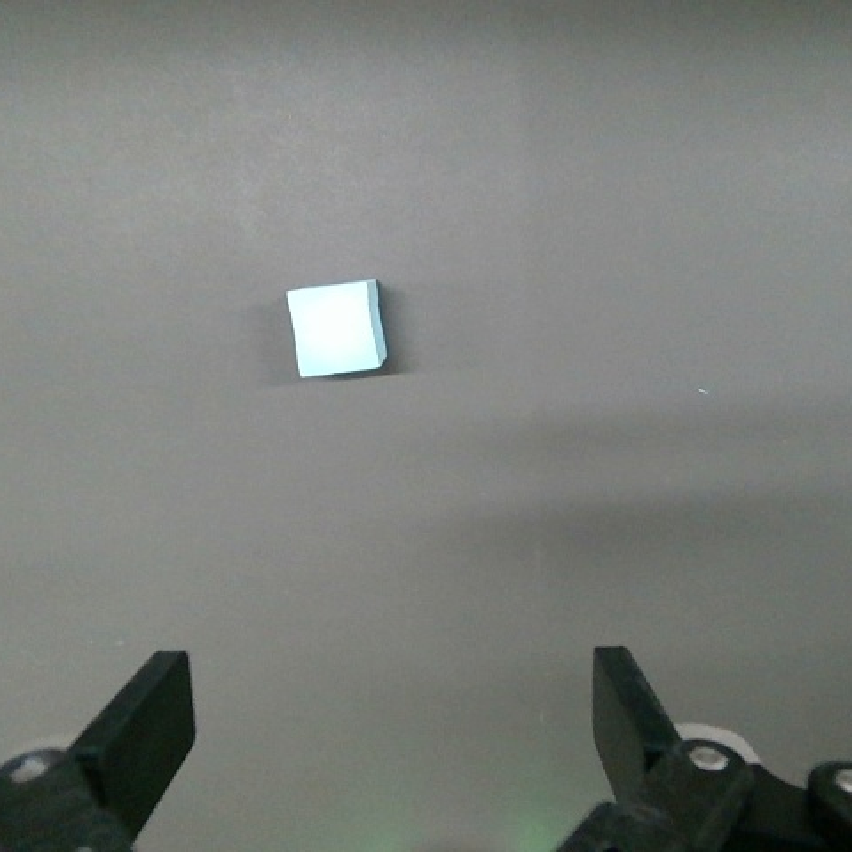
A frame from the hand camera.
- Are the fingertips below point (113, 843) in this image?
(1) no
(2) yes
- 1
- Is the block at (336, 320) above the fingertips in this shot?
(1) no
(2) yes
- 2
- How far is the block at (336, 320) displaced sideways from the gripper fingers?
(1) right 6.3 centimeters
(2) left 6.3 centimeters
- 2
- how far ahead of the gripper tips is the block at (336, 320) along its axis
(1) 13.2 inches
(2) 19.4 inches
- 1
